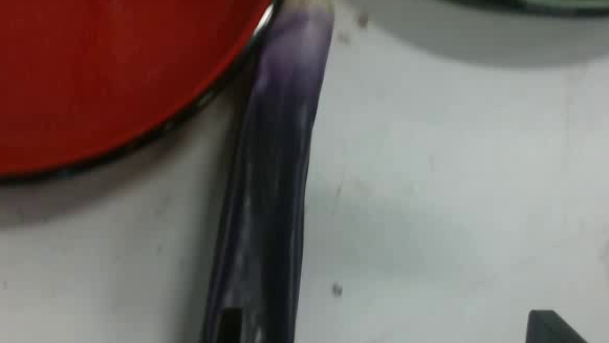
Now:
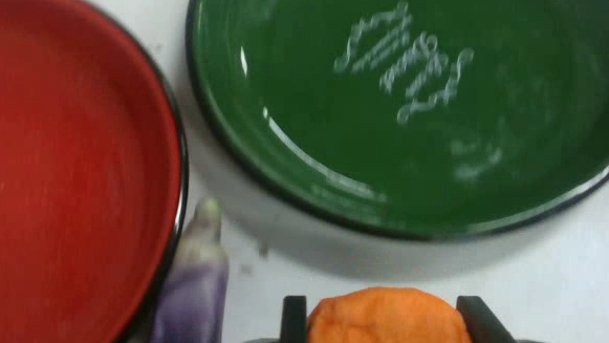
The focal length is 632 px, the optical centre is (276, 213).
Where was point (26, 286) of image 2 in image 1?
[111, 29]
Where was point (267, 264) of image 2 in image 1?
[366, 35]
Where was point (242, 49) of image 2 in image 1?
out of view
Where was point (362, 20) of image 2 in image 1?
out of view
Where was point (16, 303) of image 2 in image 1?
[100, 44]
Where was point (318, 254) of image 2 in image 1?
[420, 29]
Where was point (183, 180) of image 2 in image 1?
out of view
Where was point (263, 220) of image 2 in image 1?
out of view
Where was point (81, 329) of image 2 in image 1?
[170, 77]
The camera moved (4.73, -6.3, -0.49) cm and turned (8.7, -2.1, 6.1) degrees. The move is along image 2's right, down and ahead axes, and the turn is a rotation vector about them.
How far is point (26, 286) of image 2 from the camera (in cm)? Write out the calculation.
In image 1: (111, 29)
Lens distortion: small
Corrected for the turn = (111, 29) rotated by (-8.7, 2.1, -6.1) degrees = (127, 147)
Shift in y = 147 - 286 = -139 px
Pixels from centre = 147 - 213 = -66 px
Depth = (focal length × move down - pixels from centre × move ahead) / shift = (632 × (-6.3) - (-66) × (-0.49)) / (-139) = (-3981.6 - 32.34) / (-139) = -4013.94 / (-139) = 28.9 cm
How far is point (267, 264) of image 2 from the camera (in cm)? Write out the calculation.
In image 1: (366, 35)
Lens distortion: small
Corrected for the turn = (366, 35) rotated by (-8.7, 2.1, -6.1) degrees = (373, 125)
Shift in y = 125 - 264 = -139 px
Pixels from centre = 125 - 213 = -88 px
Depth = (focal length × move down - pixels from centre × move ahead) / shift = (632 × (-6.3) - (-88) × (-0.49)) / (-139) = (-3981.6 - 43.12) / (-139) = -4024.72 / (-139) = 29.0 cm
